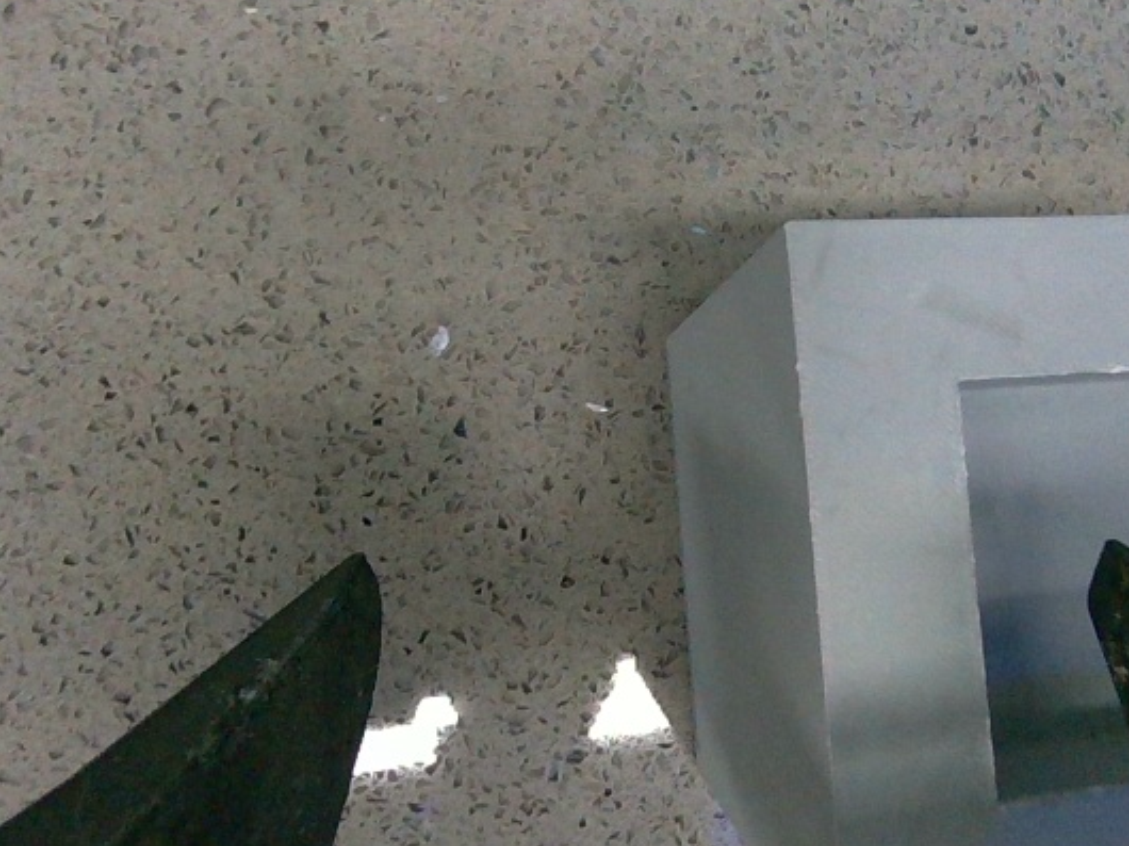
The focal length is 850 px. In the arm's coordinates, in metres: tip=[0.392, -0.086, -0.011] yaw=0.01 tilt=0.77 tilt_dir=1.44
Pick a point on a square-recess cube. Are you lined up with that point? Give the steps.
Square-recess cube: pixel (927, 410)
Spot straight below the gripper: (639, 599)
Gap right in the picture ≈ 0.022 m
Gap up in the picture ≈ 0.020 m
Picture right, in the arm's axes = (cos(yaw), sin(yaw)) = (cos(0.01), sin(0.01)) = (1.000, 0.010)
Picture up, in the arm's axes = (-sin(yaw), cos(yaw)) = (-0.010, 1.000)
Move = gap right × picture right + gap up × picture up = 0.022 × (1.000, 0.010) + 0.020 × (-0.010, 1.000) = (0.022, 0.020) m
New position = tip + move = (0.392, -0.086) + (0.022, 0.020) = (0.414, -0.066) m
Distance to move = √(0.022² + 0.020²) = 0.030 m
Lined up (within 0.02 m)? 0.030 ≥ 0.02, so no
